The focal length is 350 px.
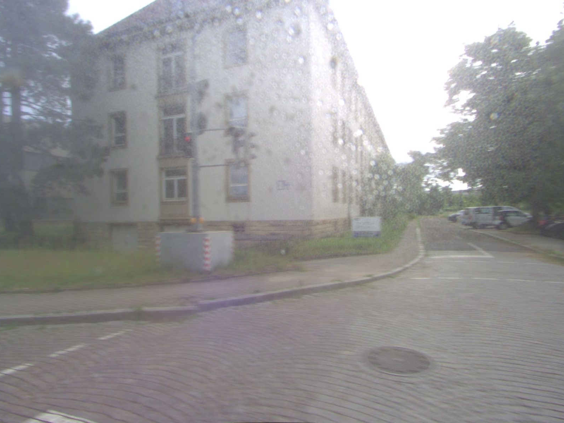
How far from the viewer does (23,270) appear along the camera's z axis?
8.18 metres

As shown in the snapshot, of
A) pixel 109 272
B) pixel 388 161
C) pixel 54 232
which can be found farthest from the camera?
pixel 388 161

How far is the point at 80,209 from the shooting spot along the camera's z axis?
22928mm

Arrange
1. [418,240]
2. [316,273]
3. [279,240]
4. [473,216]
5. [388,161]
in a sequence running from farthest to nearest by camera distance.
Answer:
1. [388,161]
2. [473,216]
3. [418,240]
4. [279,240]
5. [316,273]

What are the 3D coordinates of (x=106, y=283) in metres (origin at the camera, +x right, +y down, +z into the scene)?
(-3.71, 1.47, 7.18)

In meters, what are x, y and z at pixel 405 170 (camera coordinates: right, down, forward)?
(11.74, -3.73, 33.40)

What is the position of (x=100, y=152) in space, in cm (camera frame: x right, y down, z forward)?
(-1022, -316, 1924)

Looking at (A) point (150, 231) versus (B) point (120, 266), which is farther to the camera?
(A) point (150, 231)

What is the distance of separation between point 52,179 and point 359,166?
2355cm

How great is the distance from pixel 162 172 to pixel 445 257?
15.7 metres

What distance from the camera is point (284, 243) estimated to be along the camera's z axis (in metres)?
15.8

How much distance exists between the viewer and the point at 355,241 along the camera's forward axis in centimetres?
1411

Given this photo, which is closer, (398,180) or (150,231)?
(150,231)

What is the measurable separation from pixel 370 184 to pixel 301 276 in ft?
97.3

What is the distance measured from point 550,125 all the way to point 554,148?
3.43 metres

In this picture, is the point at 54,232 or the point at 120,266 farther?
the point at 54,232

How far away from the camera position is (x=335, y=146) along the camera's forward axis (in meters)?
22.1

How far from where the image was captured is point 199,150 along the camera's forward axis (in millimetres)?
8846

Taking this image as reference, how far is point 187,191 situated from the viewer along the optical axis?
23307 mm

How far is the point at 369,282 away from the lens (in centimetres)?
828

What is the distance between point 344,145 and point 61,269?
2099cm

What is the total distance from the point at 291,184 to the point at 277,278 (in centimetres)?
995

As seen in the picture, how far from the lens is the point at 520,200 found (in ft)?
72.3
